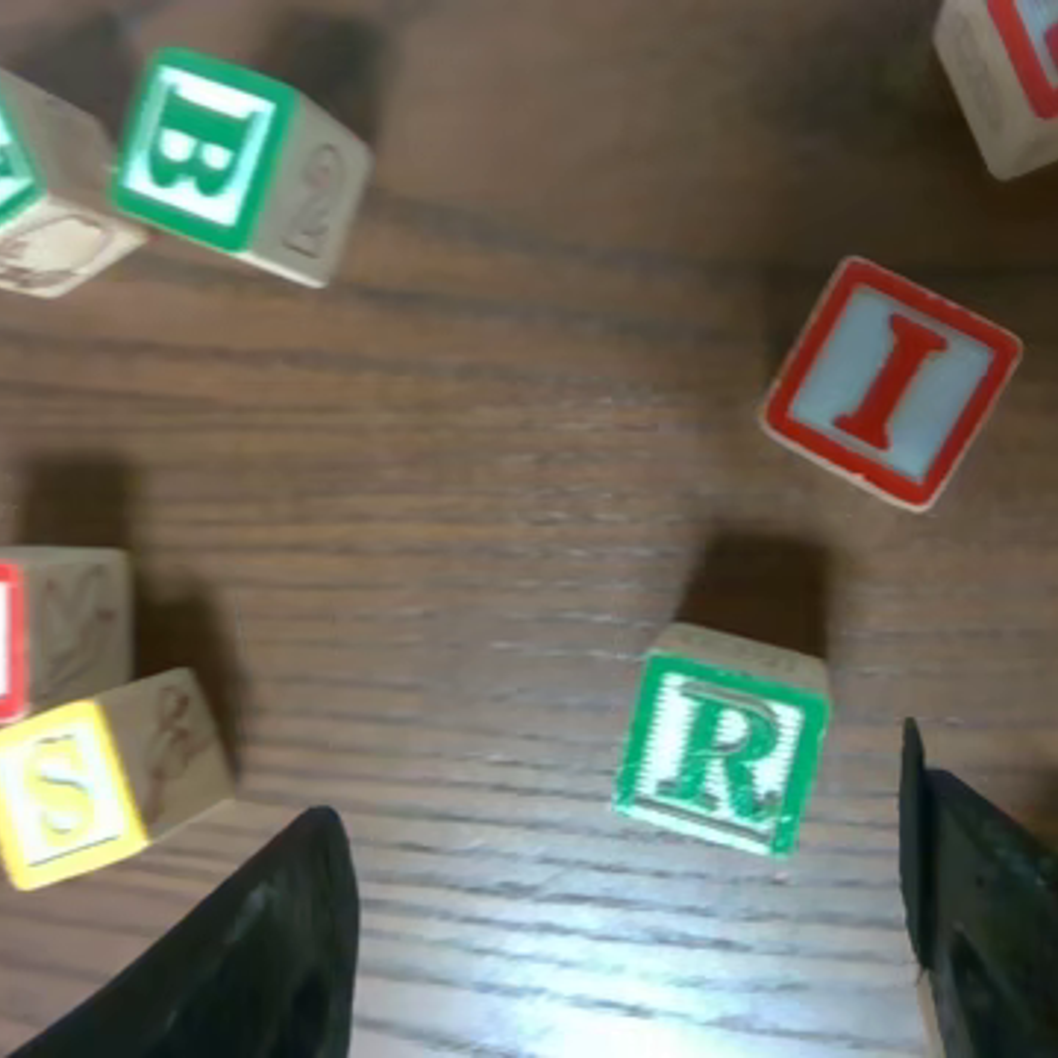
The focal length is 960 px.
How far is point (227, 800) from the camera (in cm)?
19.8
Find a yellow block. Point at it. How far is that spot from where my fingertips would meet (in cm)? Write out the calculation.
Where the fingertips would meet: at (599, 874), depth ≈ 9.5 cm
Yellow block: at (45, 762), depth ≈ 17.4 cm
Forward = object depth - fingertip depth = 17.4 - 9.5 = 7.9 cm
Right of the fingertips ≈ -10.2 cm
Down from the fingertips ≈ 0.9 cm
Total distance = √(forward² + right² + down²) = √(7.9² + (-10.2)² + 0.9²) = 12.9 cm
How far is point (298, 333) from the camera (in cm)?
19.4
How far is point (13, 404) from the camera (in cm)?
20.8
